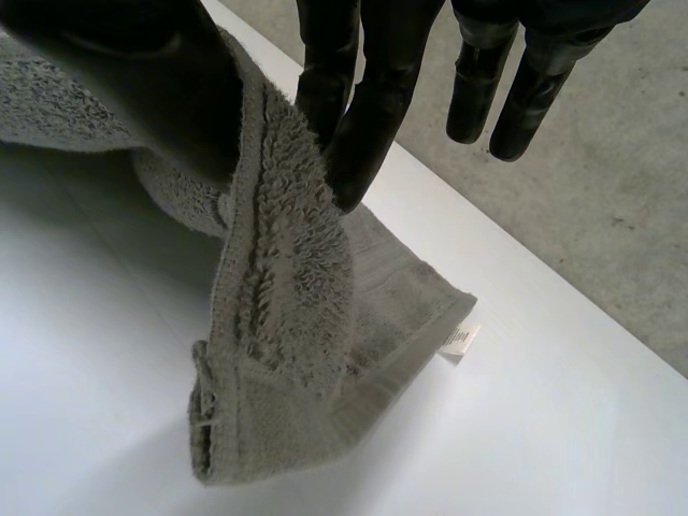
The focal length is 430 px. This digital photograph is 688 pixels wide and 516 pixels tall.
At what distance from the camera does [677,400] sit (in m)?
0.500

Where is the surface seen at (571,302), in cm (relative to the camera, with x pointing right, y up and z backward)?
(31.2, -6.5, -56.8)

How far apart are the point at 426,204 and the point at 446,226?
45 mm

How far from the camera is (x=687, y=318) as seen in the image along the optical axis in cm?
54.5

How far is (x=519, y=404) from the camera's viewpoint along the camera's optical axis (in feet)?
1.157

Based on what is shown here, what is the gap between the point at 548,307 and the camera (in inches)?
20.68

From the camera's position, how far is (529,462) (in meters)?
0.308

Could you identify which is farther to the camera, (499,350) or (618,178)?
(618,178)

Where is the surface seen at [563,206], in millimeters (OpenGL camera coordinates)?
(318, 68, -600)

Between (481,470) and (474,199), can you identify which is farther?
(474,199)

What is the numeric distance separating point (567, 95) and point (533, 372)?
387 mm

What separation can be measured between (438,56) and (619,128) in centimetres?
27.8

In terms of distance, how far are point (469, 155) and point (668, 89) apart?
252 mm

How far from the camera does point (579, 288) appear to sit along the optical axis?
2.004ft

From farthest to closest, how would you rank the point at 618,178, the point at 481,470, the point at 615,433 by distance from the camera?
the point at 618,178 → the point at 615,433 → the point at 481,470

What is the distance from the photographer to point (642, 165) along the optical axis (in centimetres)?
53.6

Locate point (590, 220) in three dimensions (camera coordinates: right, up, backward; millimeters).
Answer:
(348, 47, -584)

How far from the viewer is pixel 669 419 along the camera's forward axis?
45.2 cm

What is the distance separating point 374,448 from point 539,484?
0.436 feet

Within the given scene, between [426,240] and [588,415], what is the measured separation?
243 millimetres

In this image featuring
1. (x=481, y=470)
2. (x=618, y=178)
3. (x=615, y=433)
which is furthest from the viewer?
(x=618, y=178)

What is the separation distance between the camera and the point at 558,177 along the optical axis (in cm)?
59.5

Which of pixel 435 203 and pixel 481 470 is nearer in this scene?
pixel 481 470
